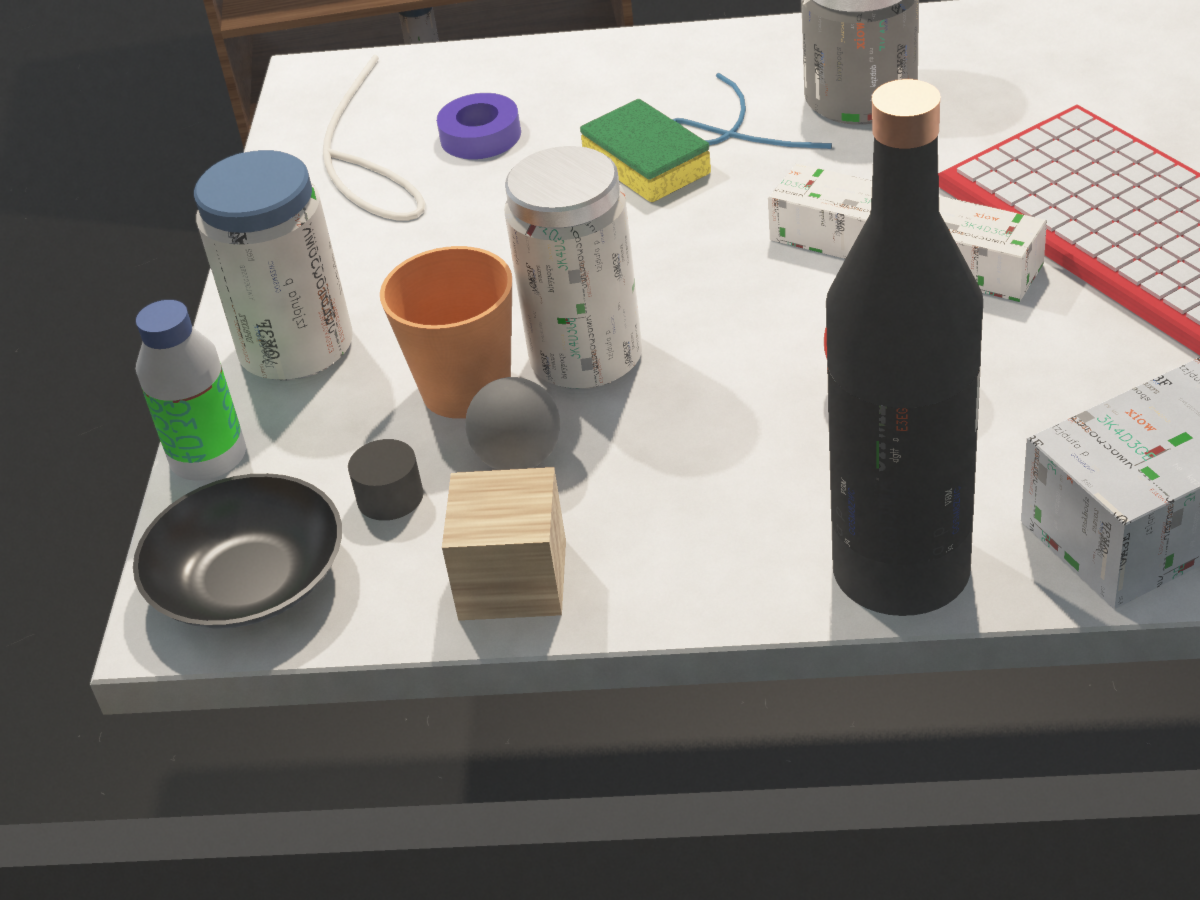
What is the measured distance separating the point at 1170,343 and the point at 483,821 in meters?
0.623

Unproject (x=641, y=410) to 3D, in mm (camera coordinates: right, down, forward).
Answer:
(26, -24, 1146)

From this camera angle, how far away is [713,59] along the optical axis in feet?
4.728

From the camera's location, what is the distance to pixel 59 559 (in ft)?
6.818

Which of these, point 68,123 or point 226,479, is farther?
point 68,123

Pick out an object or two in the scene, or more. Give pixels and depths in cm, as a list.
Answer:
- block (505, 544): 98.9 cm
- cup (445, 299): 117.0 cm

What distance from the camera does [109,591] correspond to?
203.2 cm

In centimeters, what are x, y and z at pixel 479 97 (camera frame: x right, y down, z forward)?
(-9.1, -26.6, 139.9)

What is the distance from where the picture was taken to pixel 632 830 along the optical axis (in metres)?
0.697

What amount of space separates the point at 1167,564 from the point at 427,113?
69.6 centimetres

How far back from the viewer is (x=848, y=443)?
0.935m

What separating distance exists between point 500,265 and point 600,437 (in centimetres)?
12.2

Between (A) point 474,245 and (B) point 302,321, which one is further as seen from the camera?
(A) point 474,245

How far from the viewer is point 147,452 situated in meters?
2.198

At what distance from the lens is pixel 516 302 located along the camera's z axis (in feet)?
4.065

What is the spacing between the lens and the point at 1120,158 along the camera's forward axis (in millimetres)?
1260

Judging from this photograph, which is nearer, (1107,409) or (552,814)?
(552,814)

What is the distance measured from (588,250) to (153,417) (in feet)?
0.924
